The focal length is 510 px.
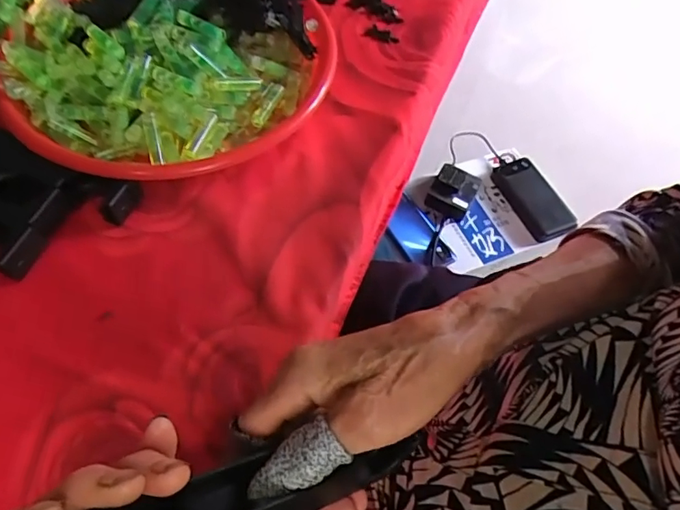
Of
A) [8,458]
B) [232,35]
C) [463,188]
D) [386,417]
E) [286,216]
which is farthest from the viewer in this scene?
[463,188]

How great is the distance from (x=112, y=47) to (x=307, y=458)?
320mm

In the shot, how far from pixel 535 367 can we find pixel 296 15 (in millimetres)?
313

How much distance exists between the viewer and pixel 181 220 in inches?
13.72

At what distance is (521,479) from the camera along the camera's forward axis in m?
0.241

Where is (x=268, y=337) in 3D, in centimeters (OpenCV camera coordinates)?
(-4.3, 5.0, 31.1)

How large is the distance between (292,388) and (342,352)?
0.028 meters

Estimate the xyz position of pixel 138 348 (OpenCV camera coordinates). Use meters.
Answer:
(-0.120, 0.056, 0.306)

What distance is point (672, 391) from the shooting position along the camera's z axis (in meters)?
0.209

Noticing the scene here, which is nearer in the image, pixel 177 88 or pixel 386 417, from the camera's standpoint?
pixel 386 417

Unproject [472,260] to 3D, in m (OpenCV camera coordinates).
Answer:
(0.210, 0.009, 0.815)

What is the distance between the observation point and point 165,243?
0.339 meters

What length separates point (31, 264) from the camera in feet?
1.068

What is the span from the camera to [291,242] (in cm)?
35.0

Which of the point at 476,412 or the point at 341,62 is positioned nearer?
the point at 476,412

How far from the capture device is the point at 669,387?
0.212m

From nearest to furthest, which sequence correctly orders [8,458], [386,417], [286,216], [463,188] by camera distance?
1. [386,417]
2. [8,458]
3. [286,216]
4. [463,188]

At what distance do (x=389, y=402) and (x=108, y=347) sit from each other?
0.184 m

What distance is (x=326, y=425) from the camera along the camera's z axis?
0.702 ft

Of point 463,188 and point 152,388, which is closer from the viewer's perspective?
point 152,388

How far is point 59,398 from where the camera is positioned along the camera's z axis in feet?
0.941

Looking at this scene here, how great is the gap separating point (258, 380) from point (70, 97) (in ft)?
0.803

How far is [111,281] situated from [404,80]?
0.275 metres
